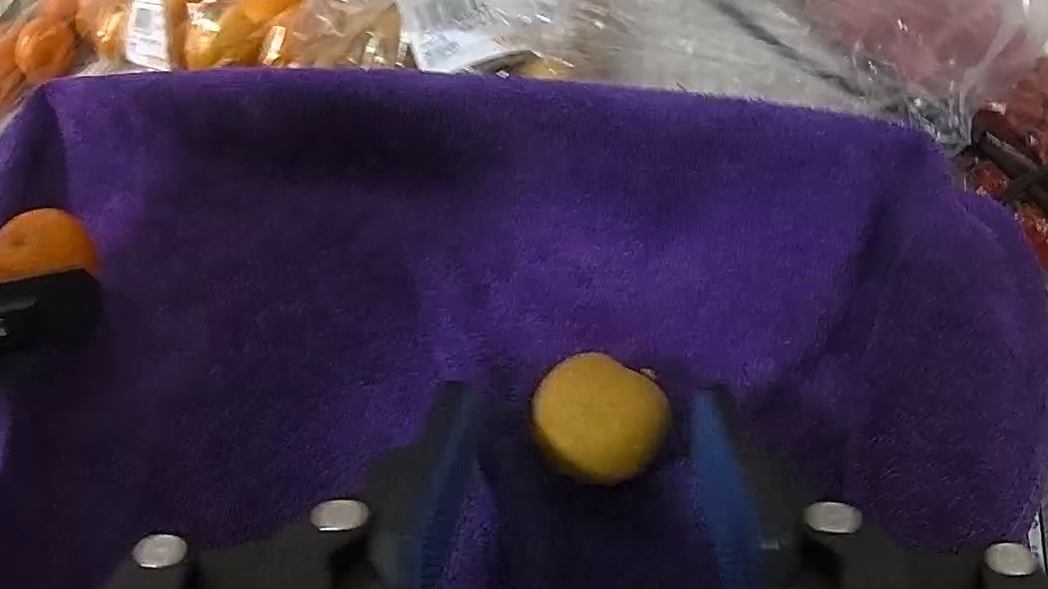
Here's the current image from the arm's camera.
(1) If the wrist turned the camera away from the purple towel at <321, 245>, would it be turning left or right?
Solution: Right.
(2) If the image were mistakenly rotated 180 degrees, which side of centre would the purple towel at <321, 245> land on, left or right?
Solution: Right.
